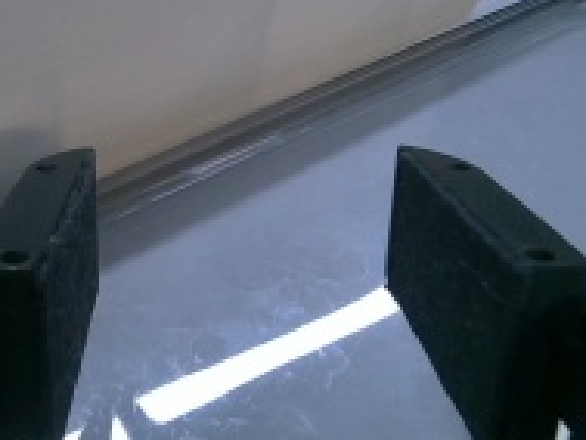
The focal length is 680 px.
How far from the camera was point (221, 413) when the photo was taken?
0.142 m

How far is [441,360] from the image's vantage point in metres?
0.092

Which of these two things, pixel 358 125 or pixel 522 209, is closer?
pixel 522 209

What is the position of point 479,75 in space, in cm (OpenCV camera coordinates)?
(5.8, -4.6, 22.3)

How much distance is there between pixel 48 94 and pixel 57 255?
0.069 meters

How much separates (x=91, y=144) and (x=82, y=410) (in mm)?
60

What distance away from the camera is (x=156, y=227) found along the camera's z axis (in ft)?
0.548

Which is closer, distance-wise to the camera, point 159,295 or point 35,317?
point 35,317

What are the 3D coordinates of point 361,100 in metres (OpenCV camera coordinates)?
(0.020, -0.036, 0.207)

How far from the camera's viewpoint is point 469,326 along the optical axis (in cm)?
8.6

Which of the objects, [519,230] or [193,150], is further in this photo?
[193,150]

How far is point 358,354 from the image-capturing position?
15.6cm

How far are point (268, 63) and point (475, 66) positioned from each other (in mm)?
81

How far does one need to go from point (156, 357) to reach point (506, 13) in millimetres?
173

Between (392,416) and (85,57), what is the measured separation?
98 millimetres

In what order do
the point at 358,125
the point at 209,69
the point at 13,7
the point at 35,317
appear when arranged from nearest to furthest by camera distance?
the point at 35,317
the point at 13,7
the point at 209,69
the point at 358,125

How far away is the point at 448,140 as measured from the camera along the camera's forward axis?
203 millimetres

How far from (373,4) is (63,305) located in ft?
0.462

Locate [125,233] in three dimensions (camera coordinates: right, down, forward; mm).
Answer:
(-42, 4, 164)

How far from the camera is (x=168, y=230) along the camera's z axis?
0.167 m

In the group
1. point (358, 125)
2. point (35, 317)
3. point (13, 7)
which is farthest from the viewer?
point (358, 125)

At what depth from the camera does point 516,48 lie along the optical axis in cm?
23.5

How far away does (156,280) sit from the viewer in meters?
0.158
